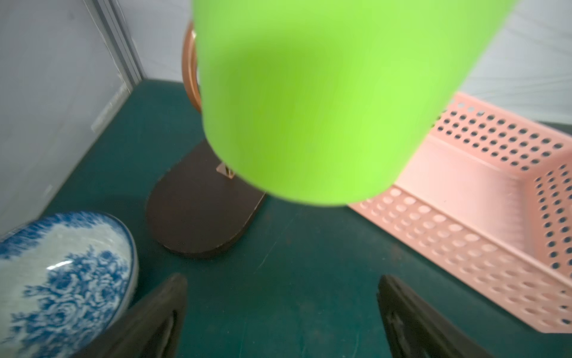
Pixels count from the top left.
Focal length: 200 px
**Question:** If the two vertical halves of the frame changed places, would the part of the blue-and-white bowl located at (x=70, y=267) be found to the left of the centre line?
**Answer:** No.

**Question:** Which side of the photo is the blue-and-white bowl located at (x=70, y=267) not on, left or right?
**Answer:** Right.

